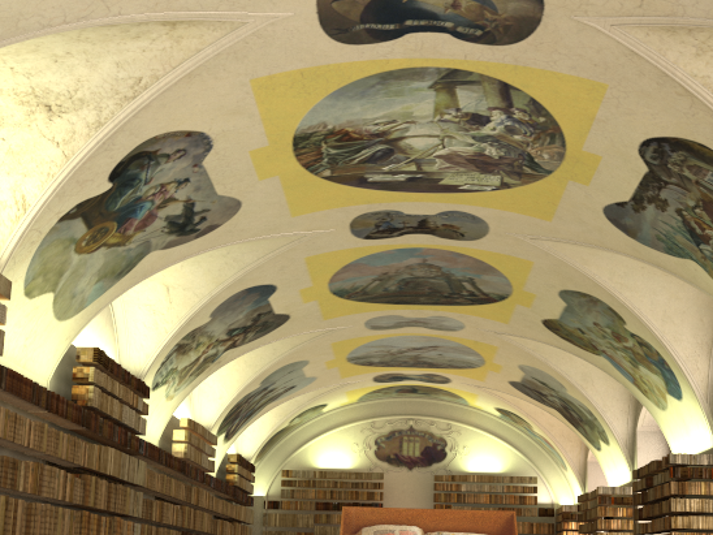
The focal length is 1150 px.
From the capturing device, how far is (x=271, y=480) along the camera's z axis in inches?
1516

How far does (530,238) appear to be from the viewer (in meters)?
19.9

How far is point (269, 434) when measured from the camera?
1446 inches

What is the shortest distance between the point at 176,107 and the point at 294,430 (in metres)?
26.1

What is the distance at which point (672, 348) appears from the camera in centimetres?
2112

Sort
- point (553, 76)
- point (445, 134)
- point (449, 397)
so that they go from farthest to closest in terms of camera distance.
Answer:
1. point (449, 397)
2. point (445, 134)
3. point (553, 76)

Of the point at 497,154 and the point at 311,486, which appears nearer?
the point at 497,154

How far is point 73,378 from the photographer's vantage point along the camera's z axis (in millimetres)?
17661

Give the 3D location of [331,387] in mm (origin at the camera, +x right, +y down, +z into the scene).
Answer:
(-783, 3696, 35424)

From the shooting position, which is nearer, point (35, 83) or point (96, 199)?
point (35, 83)

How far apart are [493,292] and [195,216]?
854cm

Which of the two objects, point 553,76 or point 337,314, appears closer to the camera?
point 553,76

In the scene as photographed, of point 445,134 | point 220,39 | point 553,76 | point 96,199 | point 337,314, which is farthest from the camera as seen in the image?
point 337,314

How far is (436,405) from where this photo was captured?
3903 centimetres

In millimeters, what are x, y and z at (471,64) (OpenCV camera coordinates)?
(1370, -2405, 13891)

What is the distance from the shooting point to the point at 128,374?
19827mm

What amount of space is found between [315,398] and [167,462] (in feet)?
42.9

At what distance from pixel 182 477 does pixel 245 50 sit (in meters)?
14.7

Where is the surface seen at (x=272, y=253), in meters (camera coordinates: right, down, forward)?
(-1.49, -0.25, 20.52)

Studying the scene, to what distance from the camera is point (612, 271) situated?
2035 centimetres

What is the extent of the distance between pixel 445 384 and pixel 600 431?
7.06m

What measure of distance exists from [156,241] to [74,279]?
158cm

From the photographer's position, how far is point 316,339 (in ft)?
92.2
